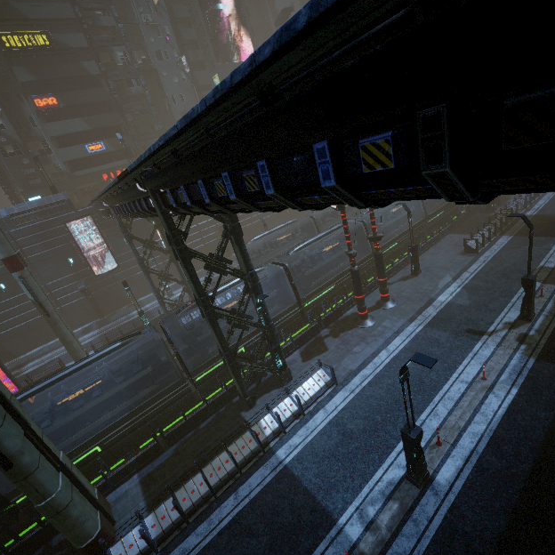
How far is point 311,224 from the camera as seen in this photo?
93.4 feet

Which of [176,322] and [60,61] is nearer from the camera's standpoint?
[176,322]

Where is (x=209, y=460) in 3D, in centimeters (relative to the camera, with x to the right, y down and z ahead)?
(-305, 818, 1275)

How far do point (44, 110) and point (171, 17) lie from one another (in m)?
26.6

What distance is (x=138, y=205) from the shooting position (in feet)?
43.0

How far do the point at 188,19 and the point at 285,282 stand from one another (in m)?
53.8

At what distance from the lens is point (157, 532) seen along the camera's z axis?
10305mm

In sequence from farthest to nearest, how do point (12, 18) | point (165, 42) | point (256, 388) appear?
point (165, 42) > point (12, 18) > point (256, 388)

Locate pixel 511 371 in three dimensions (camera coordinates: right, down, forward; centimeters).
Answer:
(1027, 411, 1240)

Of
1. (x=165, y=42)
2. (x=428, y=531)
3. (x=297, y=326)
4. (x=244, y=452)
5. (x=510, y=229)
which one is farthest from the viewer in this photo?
(x=165, y=42)

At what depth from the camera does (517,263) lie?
1957 cm

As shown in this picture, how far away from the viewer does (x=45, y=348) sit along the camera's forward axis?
30.2 meters

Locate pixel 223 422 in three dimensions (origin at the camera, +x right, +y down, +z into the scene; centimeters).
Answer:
(-274, 735, 1447)

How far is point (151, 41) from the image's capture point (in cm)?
4310

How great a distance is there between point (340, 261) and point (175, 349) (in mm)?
14971

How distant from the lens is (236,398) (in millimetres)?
15738

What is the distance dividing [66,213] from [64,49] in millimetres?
22560

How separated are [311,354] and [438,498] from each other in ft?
29.5

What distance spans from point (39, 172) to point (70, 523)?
42.5m

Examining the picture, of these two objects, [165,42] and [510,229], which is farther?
[165,42]

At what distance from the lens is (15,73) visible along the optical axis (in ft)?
110

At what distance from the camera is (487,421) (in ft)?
35.5
